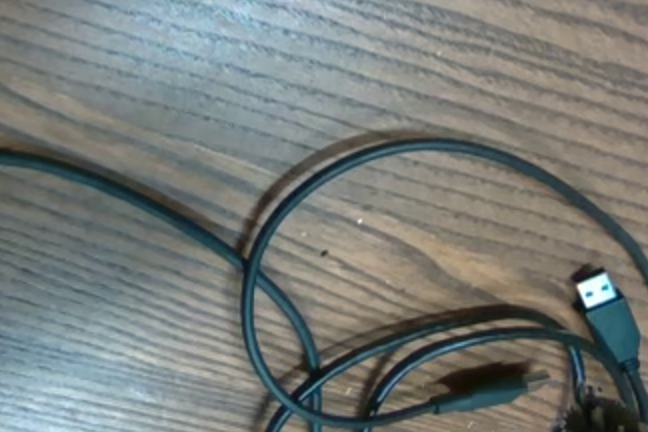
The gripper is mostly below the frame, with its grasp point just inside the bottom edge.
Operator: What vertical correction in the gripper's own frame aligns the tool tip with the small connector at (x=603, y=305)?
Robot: The gripper should go 7.4cm down.
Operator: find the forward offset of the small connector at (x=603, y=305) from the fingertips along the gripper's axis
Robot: I'd say 13.4cm.
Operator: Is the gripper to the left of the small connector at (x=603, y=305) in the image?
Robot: yes
